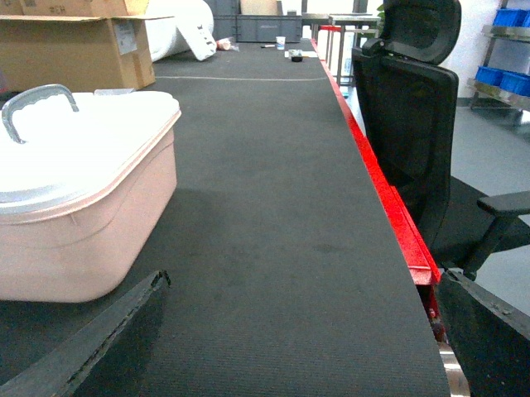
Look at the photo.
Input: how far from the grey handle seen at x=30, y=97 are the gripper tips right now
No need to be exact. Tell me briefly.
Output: Estimated at 41 centimeters.
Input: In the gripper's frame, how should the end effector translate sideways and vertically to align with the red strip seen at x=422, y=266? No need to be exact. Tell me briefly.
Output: Go 19 centimeters to the right and 21 centimeters down.
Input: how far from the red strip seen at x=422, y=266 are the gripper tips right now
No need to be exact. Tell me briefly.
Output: Estimated at 38 centimeters.
